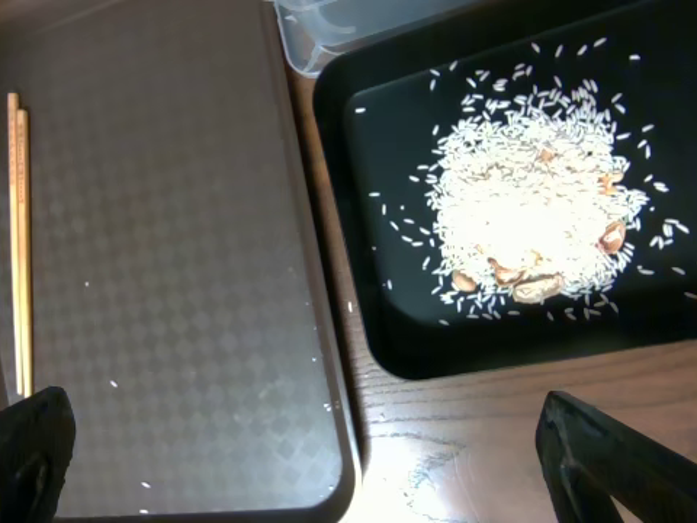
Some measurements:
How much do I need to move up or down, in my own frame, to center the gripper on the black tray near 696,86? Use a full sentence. The up/down offset of the black tray near 696,86 from the tool axis, in the gripper frame, is 0.052 m up.
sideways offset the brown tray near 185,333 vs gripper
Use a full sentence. Seen from the wrist camera, the brown tray near 185,333 is offset from the fingertips by 0.083 m left.
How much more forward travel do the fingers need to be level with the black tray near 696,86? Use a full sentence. The axial distance from the jaws to the black tray near 696,86 is 0.194 m.
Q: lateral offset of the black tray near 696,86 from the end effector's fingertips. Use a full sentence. For the fingers to line up with the black tray near 696,86, the hand should shift 0.210 m right.
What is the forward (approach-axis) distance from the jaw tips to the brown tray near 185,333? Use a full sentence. To be level with the brown tray near 185,333, the gripper must still advance 0.214 m.
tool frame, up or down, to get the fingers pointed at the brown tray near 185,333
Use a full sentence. In the gripper frame, pointing straight at the brown tray near 185,333 requires the gripper to move down.
